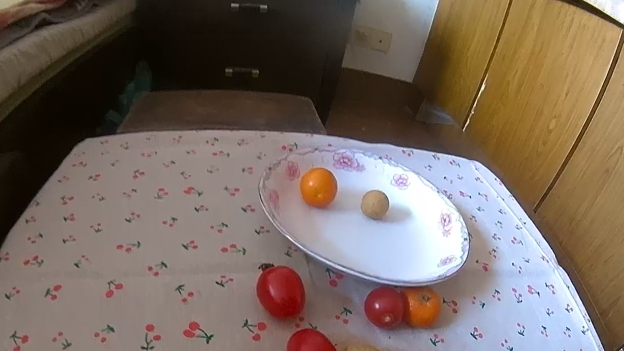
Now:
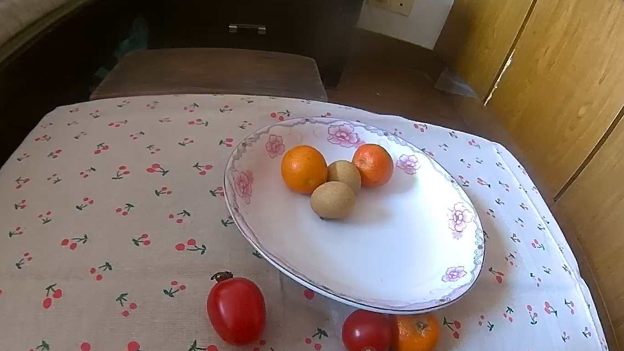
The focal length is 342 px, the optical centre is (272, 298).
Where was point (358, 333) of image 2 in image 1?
[377, 305]
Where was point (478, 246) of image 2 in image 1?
[464, 239]
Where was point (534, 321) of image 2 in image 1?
[519, 300]
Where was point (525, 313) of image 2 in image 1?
[511, 295]
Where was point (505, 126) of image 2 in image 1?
[484, 149]
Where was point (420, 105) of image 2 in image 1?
[403, 136]
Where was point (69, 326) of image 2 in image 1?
[132, 312]
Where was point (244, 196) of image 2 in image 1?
[275, 208]
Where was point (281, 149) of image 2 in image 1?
[297, 173]
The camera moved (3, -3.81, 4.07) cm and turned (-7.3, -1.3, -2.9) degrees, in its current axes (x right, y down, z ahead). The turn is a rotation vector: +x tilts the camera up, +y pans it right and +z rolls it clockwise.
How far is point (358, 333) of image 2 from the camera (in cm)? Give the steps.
Same point in image 1: (377, 305)
Lens distortion: small
Without the rotation = (377, 305) rotated by (7.3, 1.3, 2.9) degrees = (387, 267)
Parallax in y = 267 − 333 = -66 px
Pixels from centre = 267 − 298 = -31 px
Depth = (focal length × move down − pixels from centre × move ahead) ÷ parallax = (342 × (-3.81) − (-31) × 4.07) ÷ (-66) = (-1303.02 − (-126.17)) ÷ (-66) = -1176.85 ÷ (-66) = 17.8 cm
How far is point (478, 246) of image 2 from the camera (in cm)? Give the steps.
Same point in image 1: (464, 239)
Lens distortion: too large to triangulate
Depth ≈ 20.2 cm
